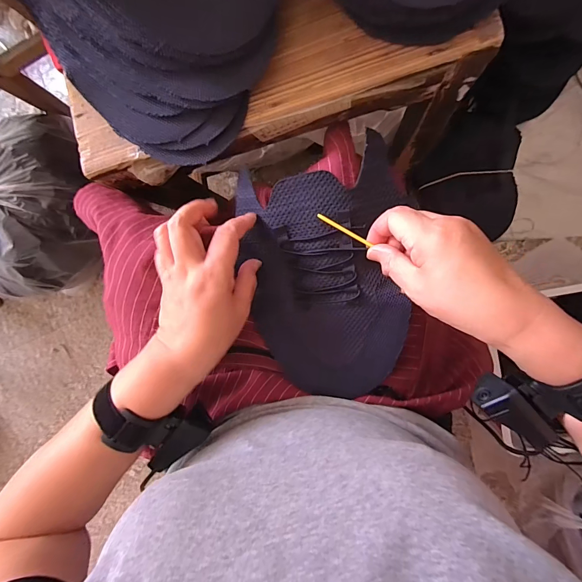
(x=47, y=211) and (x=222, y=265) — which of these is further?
(x=47, y=211)

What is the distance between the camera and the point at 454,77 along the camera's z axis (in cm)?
33.5

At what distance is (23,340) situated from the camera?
35.62 inches

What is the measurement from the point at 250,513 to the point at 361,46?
1.283ft

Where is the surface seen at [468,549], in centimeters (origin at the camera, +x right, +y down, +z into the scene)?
(9.6, 13.9, 17.7)

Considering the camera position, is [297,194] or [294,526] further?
[297,194]

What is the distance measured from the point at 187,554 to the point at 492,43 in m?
0.453

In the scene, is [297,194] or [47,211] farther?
[47,211]

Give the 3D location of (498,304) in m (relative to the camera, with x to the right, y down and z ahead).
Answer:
(0.142, 0.009, 0.225)

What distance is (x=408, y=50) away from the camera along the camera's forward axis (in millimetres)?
299

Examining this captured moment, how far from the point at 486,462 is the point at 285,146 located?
0.864 meters

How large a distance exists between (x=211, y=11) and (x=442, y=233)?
0.860 ft

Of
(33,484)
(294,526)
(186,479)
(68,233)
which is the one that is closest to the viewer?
(294,526)

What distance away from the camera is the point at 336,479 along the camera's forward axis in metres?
0.214

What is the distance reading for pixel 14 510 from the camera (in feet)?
0.858

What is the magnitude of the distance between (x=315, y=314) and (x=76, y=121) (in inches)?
13.14

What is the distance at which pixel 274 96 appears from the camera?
322mm

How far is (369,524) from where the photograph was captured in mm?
188

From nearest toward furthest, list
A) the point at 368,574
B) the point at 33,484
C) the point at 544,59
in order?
the point at 368,574, the point at 33,484, the point at 544,59

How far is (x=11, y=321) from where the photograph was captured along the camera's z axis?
0.900 m

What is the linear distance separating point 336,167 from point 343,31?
12.1 centimetres

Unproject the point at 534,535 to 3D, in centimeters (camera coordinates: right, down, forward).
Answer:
(49.7, 49.8, 67.0)

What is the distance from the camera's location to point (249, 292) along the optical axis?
323 mm
